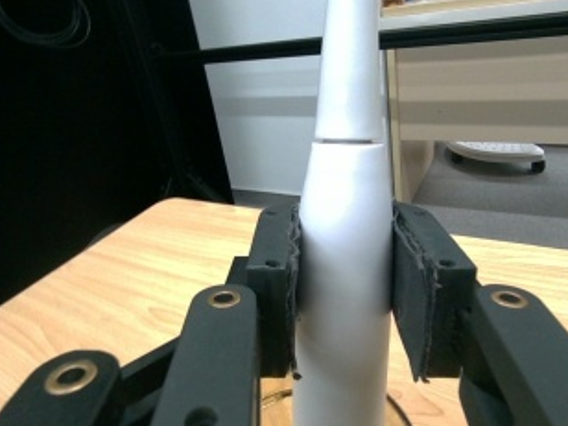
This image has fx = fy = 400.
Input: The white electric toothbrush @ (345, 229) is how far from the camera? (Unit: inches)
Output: Estimated at 3.6 inches.
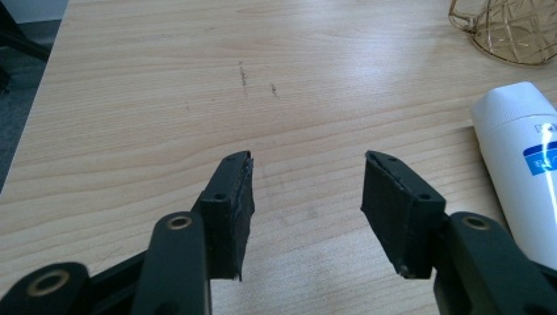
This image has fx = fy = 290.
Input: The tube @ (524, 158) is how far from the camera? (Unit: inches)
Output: Estimated at 5.7 inches.
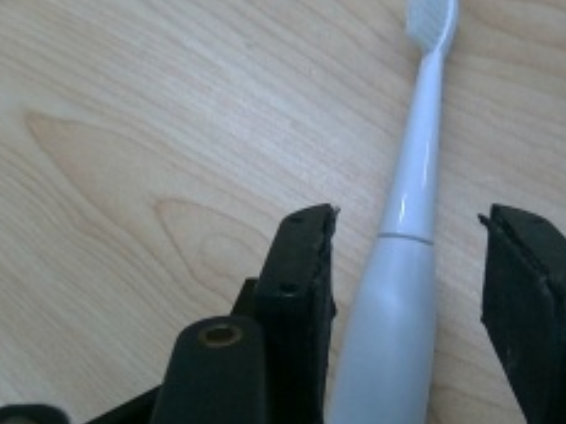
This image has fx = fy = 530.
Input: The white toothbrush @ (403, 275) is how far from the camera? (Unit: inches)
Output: Estimated at 5.6 inches.
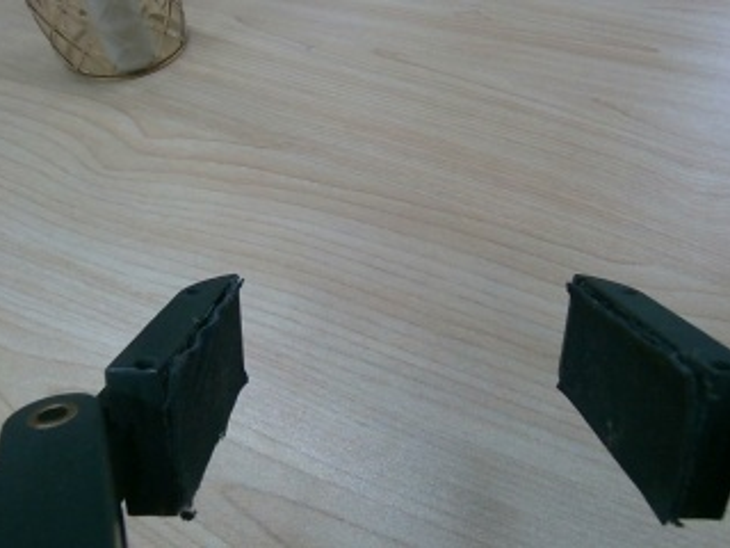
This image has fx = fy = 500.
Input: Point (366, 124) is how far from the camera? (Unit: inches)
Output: Estimated at 9.2 inches.
